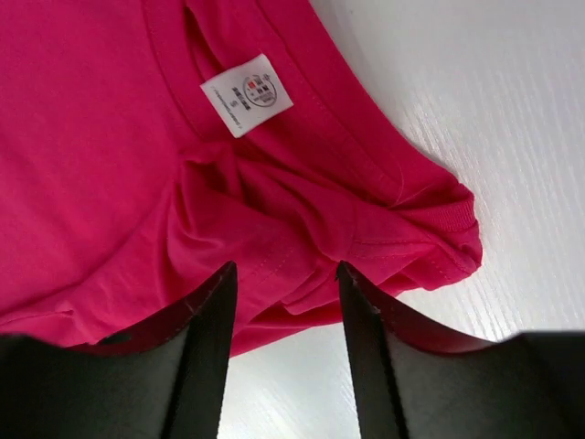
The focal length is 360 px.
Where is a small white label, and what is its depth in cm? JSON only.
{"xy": [247, 95], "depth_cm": 15.2}
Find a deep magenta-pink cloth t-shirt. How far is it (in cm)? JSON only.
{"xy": [131, 192], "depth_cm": 19.1}
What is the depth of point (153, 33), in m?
0.15
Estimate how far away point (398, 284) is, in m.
0.18
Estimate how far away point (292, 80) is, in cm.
15.6
